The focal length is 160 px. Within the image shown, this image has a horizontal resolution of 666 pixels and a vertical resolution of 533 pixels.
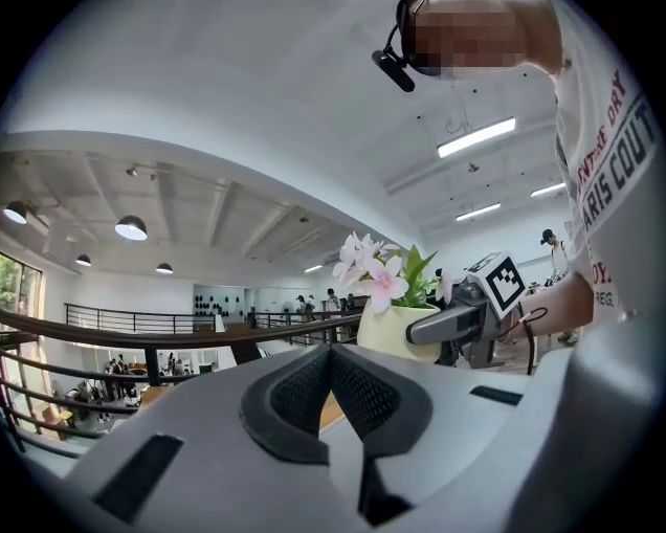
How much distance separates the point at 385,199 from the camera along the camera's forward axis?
305.2 cm

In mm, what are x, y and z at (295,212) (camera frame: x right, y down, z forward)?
(-960, -1415, 3915)

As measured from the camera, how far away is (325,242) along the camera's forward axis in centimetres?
564.3

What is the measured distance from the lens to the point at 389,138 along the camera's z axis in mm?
2169

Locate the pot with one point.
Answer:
[387, 327]

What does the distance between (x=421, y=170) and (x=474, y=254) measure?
324.9cm

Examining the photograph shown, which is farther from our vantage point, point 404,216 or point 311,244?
point 311,244

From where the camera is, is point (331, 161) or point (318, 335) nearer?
point (331, 161)

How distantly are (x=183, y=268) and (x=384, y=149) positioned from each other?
6668 millimetres

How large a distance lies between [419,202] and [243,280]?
21.367 ft

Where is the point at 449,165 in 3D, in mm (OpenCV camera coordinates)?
(2304, -1987, 2400)

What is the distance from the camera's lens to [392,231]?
110.04 inches

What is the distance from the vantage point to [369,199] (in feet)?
7.969

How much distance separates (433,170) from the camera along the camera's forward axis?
2.576m

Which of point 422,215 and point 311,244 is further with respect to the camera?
point 311,244

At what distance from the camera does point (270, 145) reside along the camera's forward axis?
1.221 metres

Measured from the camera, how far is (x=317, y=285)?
21.037ft

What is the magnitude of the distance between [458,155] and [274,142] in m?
3.172
